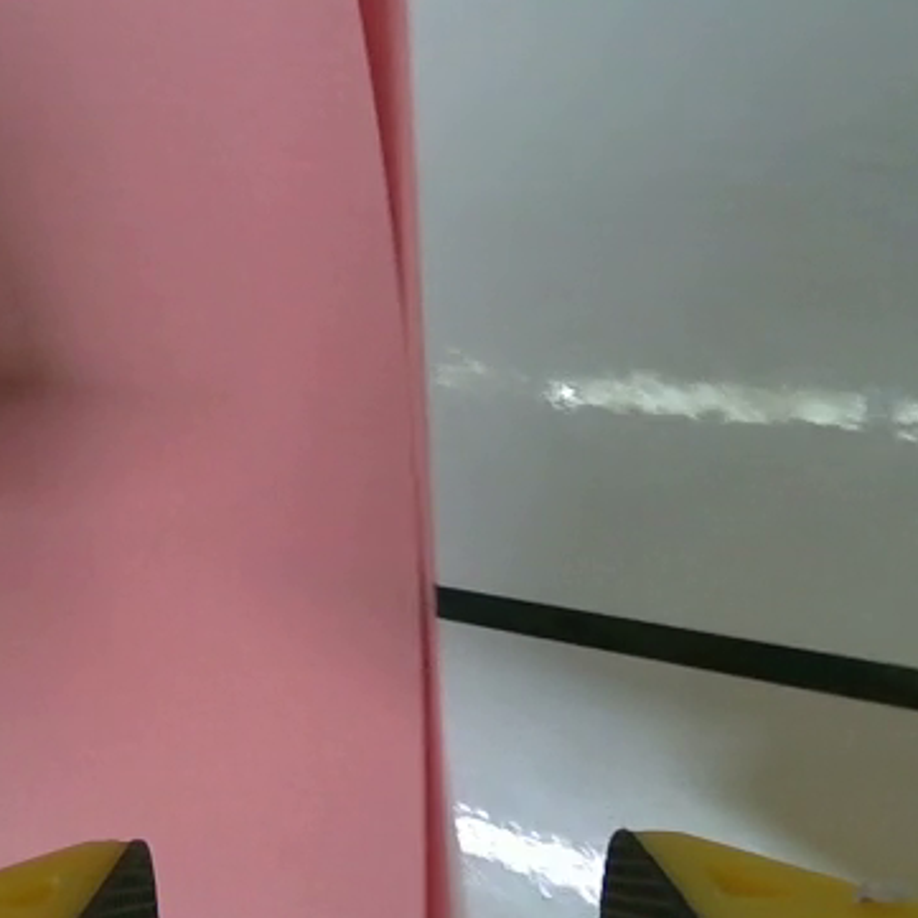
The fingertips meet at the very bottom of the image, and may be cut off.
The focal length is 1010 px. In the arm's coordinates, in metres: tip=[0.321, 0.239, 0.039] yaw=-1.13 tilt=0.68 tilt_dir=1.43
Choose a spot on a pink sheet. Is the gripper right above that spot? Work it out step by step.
Pink sheet: at (130, 136)
Where the gripper would land: (515, 789)
Error right in the picture ~ -0.054 m
Error up in the picture ~ 0.081 m
Picture right, in the arm's axes = (cos(yaw), sin(yaw)) = (cos(-1.13), sin(-1.13)) = (0.427, -0.904)
Picture up, in the arm's axes = (-sin(yaw), cos(yaw)) = (0.904, 0.427)
Move = error right * picture right + error up * picture up = -0.054 * (0.427, -0.904) + 0.081 * (0.904, 0.427) = (0.050, 0.083) m
New position = tip + move = (0.321, 0.239) + (0.050, 0.083) = (0.371, 0.322) m
Distance to move = sqrt(0.050**2 + 0.083**2) = 0.097 m
Lined up (within 0.02 m)? 0.097 >= 0.02, so no
